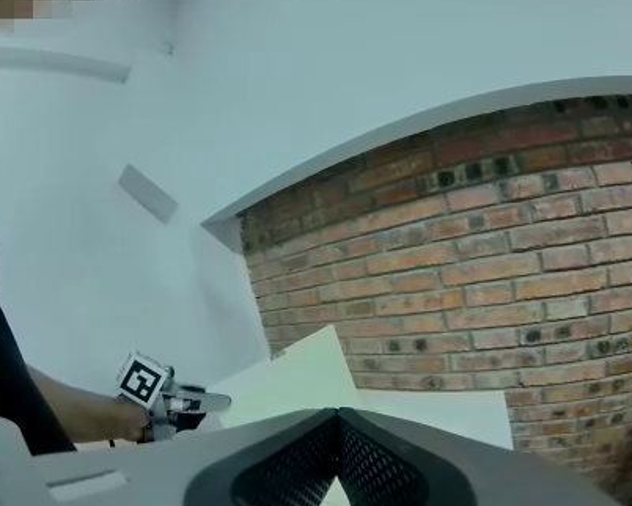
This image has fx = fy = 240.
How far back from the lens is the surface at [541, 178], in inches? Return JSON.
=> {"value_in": 15.6}
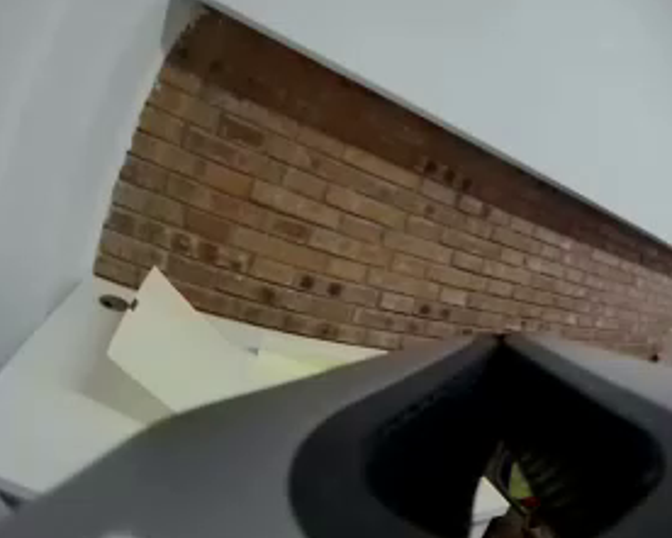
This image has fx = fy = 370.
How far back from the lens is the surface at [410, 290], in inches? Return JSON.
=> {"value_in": 43.8}
